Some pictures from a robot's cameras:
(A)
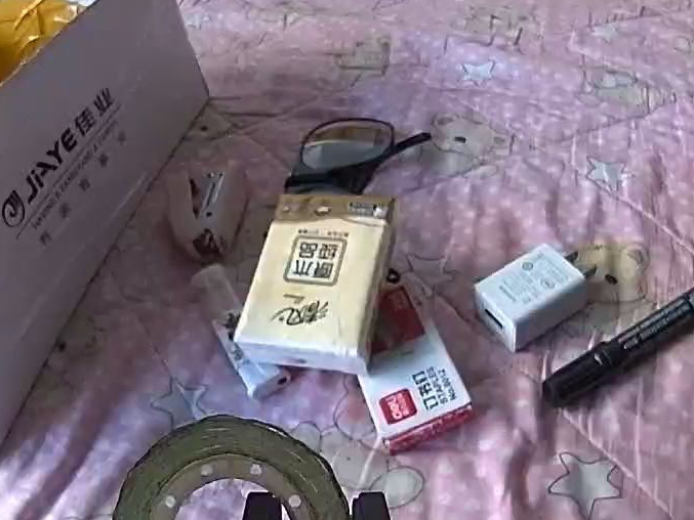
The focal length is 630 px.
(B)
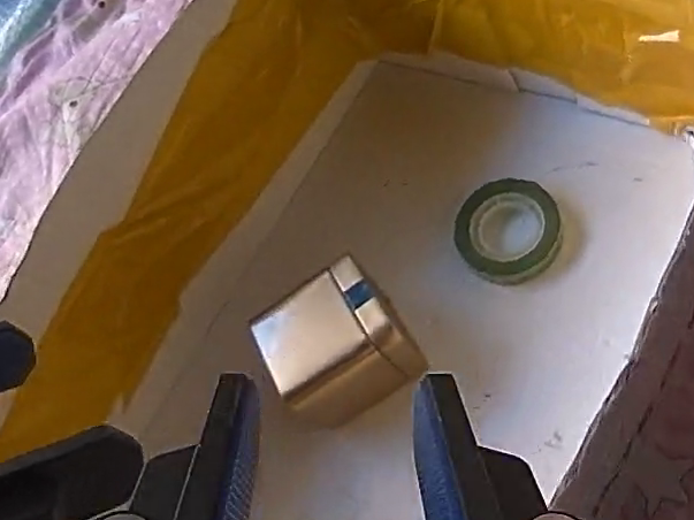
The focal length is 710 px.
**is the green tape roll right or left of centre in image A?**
left

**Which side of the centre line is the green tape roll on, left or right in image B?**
right

